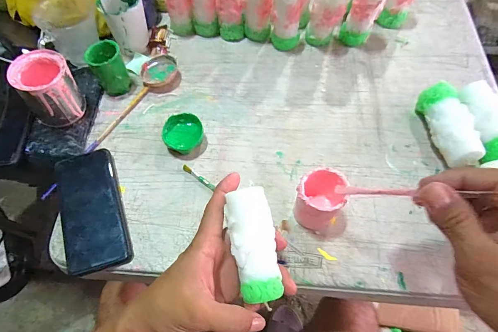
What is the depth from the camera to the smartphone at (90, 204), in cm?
39.6
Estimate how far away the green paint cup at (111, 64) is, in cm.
46.3
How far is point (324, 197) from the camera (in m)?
0.326
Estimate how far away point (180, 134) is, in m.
0.411
